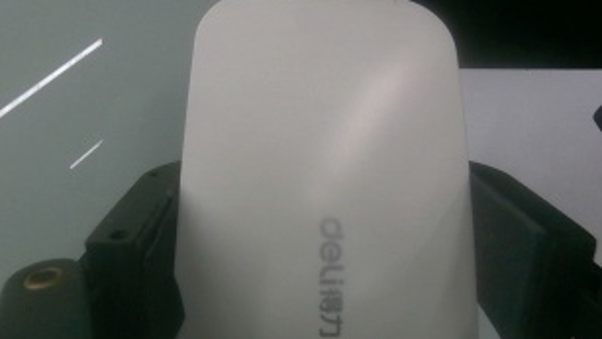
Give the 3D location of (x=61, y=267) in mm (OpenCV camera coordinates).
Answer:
(-38, 16, 66)

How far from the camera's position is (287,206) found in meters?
0.083

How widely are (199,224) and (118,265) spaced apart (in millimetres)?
20

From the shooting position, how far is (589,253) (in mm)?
70

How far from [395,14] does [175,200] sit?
0.208ft

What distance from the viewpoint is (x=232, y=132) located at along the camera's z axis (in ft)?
0.283

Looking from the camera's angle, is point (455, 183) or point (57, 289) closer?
point (57, 289)

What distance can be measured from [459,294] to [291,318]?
3.4 cm

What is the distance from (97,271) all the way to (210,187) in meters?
0.026

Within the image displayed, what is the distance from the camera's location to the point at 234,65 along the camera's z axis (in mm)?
90

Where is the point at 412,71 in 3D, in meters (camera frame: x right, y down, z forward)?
(0.024, -0.021, 0.093)

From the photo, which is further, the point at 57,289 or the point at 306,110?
the point at 306,110

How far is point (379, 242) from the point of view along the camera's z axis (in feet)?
0.274

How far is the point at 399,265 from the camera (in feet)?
0.273

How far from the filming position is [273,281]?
0.081m

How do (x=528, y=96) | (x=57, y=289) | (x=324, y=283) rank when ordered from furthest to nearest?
(x=528, y=96) > (x=324, y=283) > (x=57, y=289)

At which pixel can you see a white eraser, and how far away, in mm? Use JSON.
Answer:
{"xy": [324, 183], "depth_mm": 85}

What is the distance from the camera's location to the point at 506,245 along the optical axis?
80 mm
